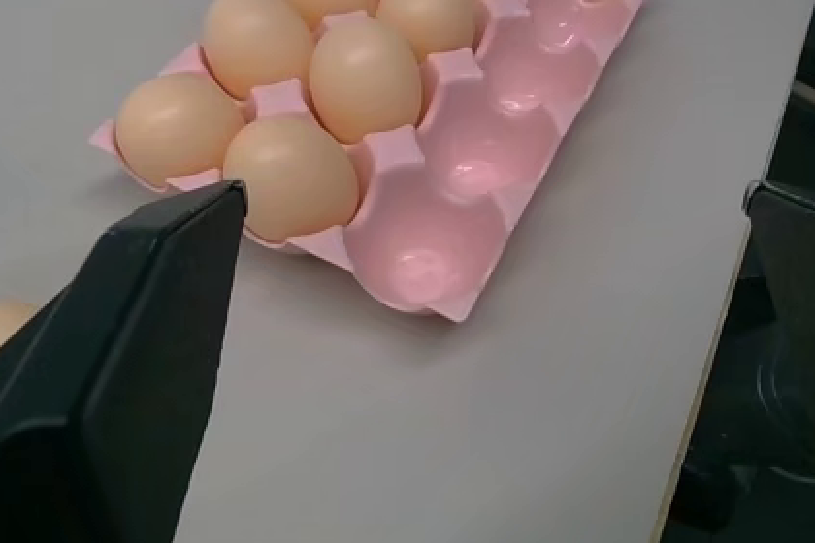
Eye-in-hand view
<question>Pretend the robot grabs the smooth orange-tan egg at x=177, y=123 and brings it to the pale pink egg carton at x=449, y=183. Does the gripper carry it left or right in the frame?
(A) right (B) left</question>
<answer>A</answer>
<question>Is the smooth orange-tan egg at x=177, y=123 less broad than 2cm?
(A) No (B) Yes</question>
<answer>A</answer>
